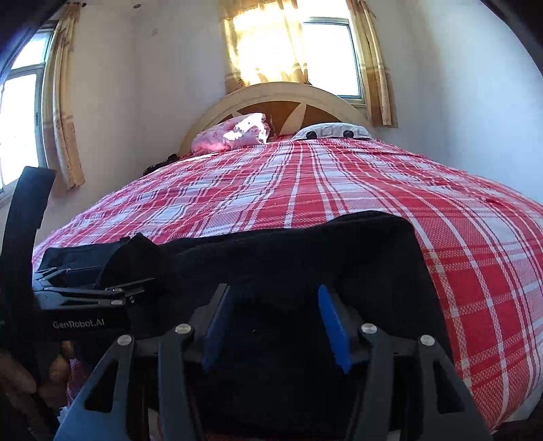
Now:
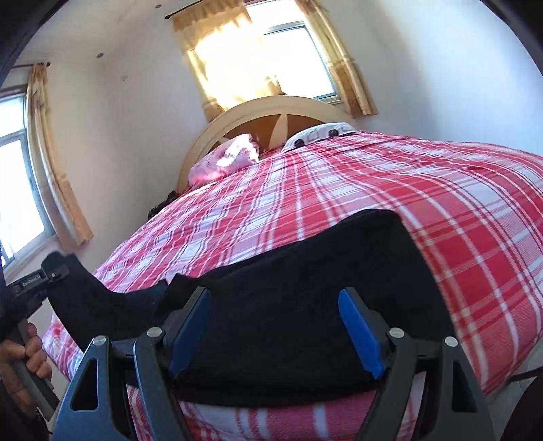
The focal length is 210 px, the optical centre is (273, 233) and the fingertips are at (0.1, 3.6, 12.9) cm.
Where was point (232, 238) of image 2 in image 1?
[213, 209]
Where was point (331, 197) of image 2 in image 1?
[333, 190]
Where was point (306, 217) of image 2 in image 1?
[300, 204]
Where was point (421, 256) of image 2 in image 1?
[428, 279]
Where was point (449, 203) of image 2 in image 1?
[465, 229]
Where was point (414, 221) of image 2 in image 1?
[425, 238]
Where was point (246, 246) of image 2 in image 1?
[225, 221]
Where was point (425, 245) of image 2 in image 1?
[434, 269]
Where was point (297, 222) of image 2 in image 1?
[288, 207]
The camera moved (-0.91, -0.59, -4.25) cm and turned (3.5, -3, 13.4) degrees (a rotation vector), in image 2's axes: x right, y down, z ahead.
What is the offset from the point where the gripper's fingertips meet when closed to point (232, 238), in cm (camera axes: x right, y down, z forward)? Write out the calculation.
Same point in image 1: (213, 209)
Lens distortion: too large to triangulate
Estimated depth ≈ 37.4 cm
Right of the camera = (x - centre x) × depth / focal length = (232 - 273) × 37.4 / 210 = -7.3 cm
Down from the camera = (y - centre y) × depth / focal length = (238 - 233) × 37.4 / 210 = 0.9 cm
From the fingertips = (right, down, depth) - fingertips = (-7.3, 0.9, 37.4) - (0.1, 3.6, 12.9) = (-7.4, -2.7, 24.5) cm
Between the fingers? no
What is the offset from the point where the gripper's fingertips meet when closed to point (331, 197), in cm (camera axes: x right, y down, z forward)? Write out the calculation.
Same point in image 1: (333, 190)
Lens distortion: small
With the camera's turn undone = (333, 190) rotated by (-3.5, 3, -13.4) degrees = (334, 189)
Shift in y = 189 - 197 = -8 px, too small to triangulate
Estimated depth ≈ 33.1 cm
Right of the camera ≈ 9.5 cm
Down from the camera ≈ -5.9 cm
From the fingertips = (right, down, depth) - fingertips = (9.5, -5.9, 33.1) - (0.1, 3.6, 12.9) = (9.4, -9.5, 20.2) cm
Between the fingers? no
